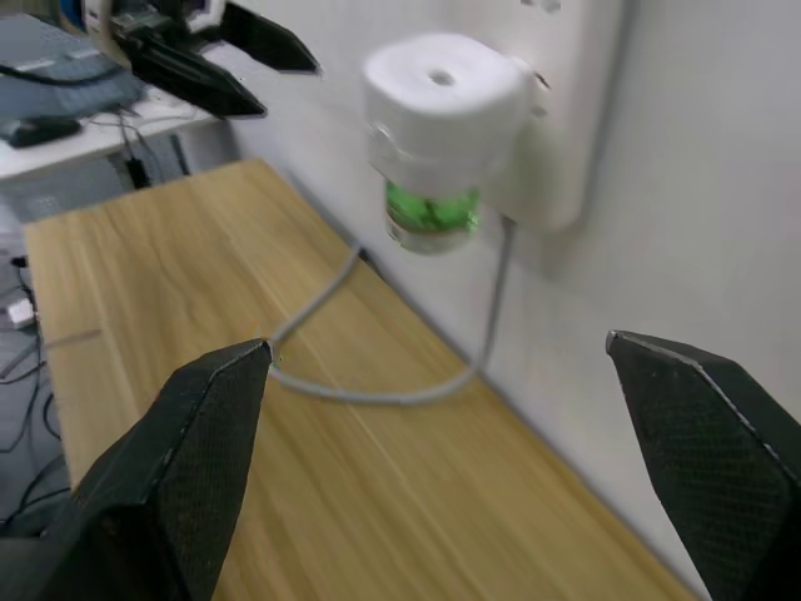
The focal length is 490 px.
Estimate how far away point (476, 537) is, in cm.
29.5
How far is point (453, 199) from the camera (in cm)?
21.2
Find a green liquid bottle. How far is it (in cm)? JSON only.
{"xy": [429, 226], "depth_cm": 22.3}
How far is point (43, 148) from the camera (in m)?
0.804
